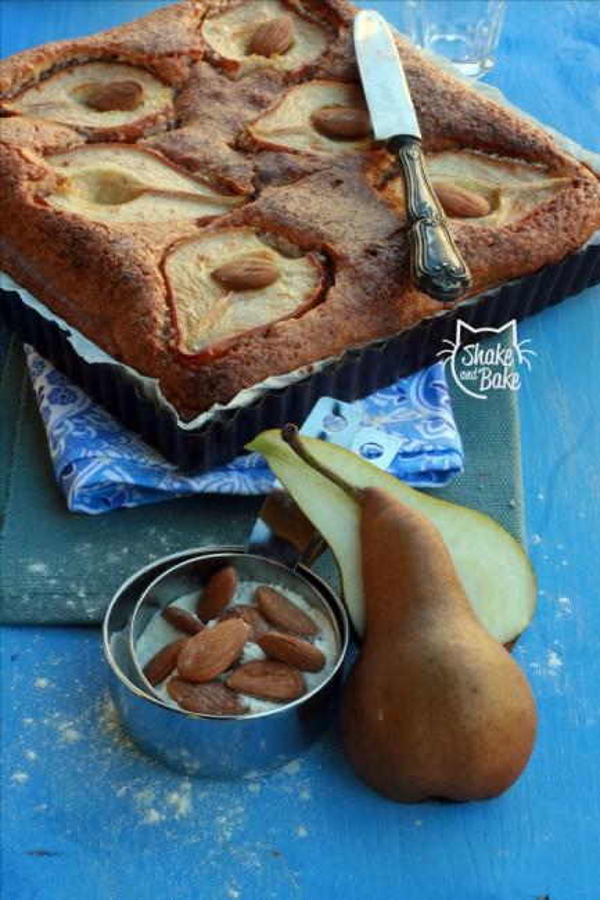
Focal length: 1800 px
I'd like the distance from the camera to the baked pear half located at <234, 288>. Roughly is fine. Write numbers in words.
seventy-eight centimetres
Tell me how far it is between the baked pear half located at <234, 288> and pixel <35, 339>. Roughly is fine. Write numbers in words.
ten centimetres
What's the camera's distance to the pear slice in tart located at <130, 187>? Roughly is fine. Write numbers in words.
eighty-two centimetres
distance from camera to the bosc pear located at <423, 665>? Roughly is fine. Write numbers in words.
sixty-three centimetres
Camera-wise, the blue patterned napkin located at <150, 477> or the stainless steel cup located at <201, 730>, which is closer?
the stainless steel cup
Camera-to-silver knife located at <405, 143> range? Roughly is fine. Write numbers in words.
eighty-four centimetres
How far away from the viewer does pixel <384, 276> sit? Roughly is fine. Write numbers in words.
seventy-nine centimetres
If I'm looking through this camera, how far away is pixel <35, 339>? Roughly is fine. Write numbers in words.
eighty-two centimetres
